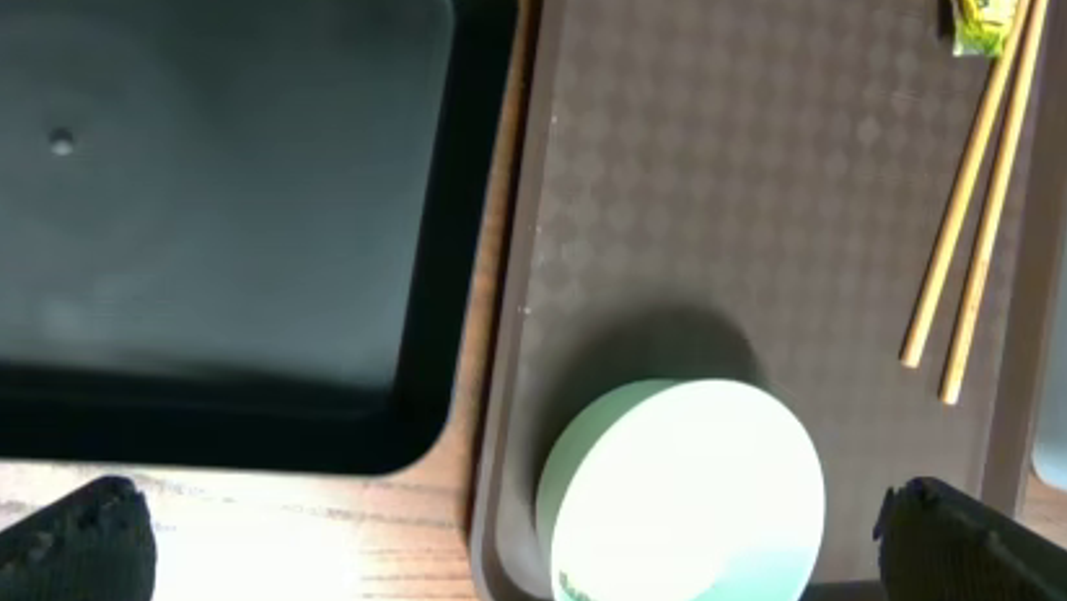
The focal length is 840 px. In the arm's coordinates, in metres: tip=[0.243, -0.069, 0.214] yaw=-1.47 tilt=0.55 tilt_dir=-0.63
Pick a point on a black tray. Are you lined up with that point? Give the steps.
Black tray: pixel (97, 68)
Where the gripper would land: (275, 287)
Error right in the image ≈ -0.056 m
Error up in the image ≈ 0.074 m
Image right, in the arm's axes = (cos(yaw), sin(yaw)) = (cos(-1.47), sin(-1.47)) = (0.101, -0.995)
Image up, in the arm's axes = (-sin(yaw), cos(yaw)) = (0.995, 0.101)
Move = error right × image right + error up × image up = -0.056 × (0.101, -0.995) + 0.074 × (0.995, 0.101) = (0.068, 0.063) m
New position = tip + move = (0.243, -0.069) + (0.068, 0.063) = (0.311, -0.006) m
Length of the move = √(0.068² + 0.063²) = 0.093 m
Lined up (within 0.02 m)? 0.093 ≥ 0.02, so no
